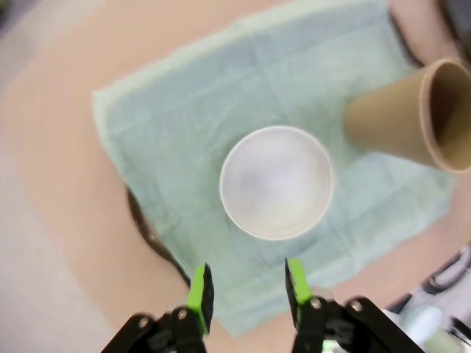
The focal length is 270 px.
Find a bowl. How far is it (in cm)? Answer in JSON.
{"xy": [277, 183], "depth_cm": 29.5}
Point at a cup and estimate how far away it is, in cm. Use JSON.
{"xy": [411, 117], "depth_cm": 16.4}
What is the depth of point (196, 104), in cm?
27.6
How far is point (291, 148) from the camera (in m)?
0.288
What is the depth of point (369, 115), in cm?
23.8
